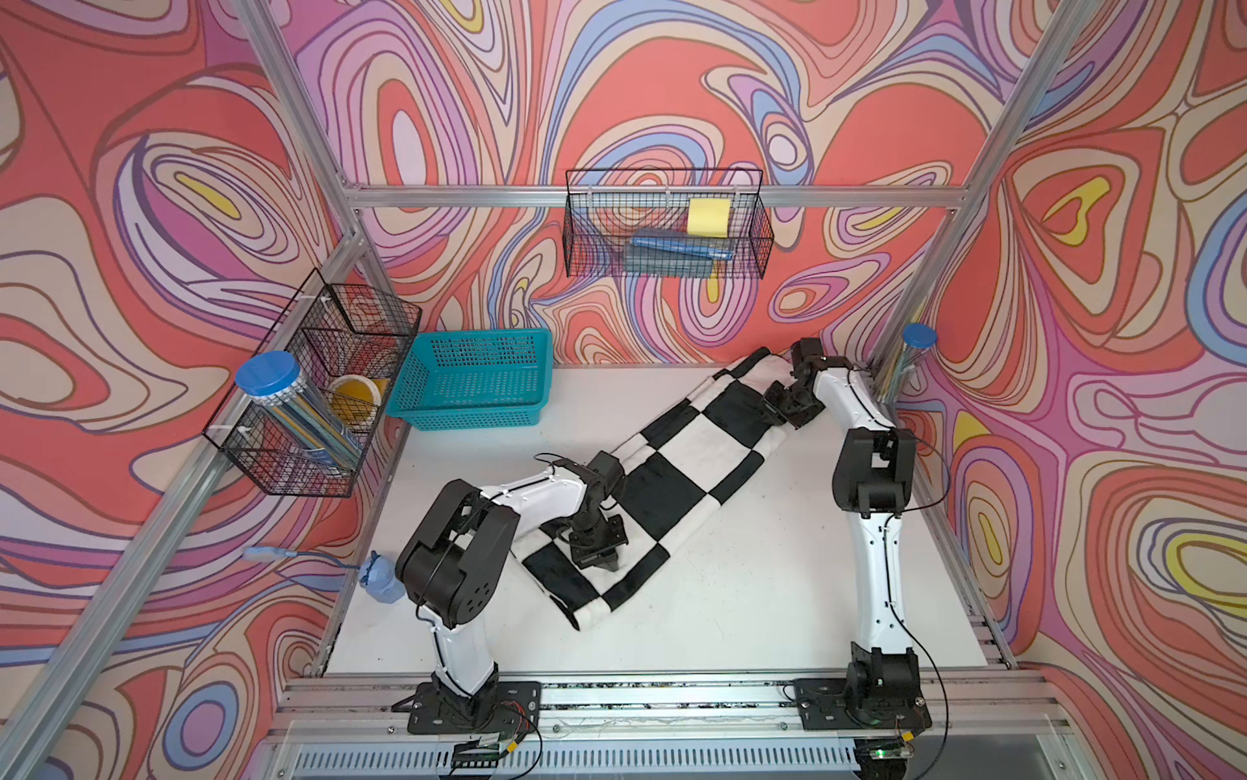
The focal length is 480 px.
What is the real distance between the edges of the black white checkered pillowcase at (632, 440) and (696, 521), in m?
0.230
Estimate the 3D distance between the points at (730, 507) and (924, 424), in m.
0.505
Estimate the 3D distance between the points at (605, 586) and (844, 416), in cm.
50.2
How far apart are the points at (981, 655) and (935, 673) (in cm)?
18.6
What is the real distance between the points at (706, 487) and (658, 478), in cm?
10.4
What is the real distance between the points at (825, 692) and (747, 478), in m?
0.397
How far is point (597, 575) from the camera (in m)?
0.872
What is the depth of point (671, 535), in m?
0.919
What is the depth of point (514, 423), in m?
1.078
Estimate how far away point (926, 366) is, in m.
1.070
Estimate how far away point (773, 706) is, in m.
0.760
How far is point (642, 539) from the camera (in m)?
0.930
